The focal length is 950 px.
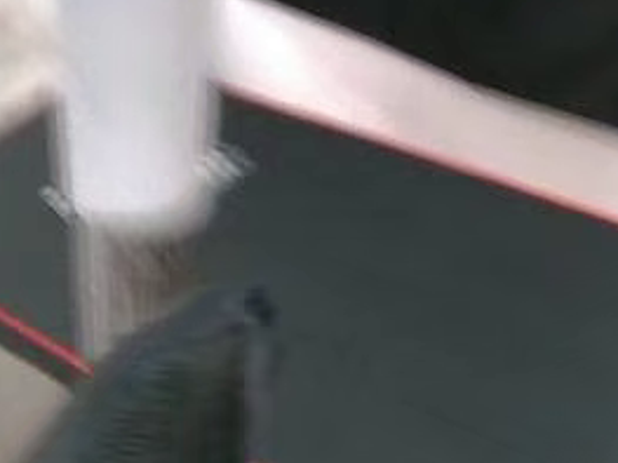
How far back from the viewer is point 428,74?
38.43 inches

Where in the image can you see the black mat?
(536, 356)

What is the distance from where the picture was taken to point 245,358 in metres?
0.090

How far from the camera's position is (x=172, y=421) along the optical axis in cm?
7.6

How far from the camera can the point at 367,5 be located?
0.950 meters

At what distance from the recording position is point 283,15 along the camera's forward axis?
1046 mm

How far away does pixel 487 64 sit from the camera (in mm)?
897

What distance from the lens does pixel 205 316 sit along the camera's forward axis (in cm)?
8.9
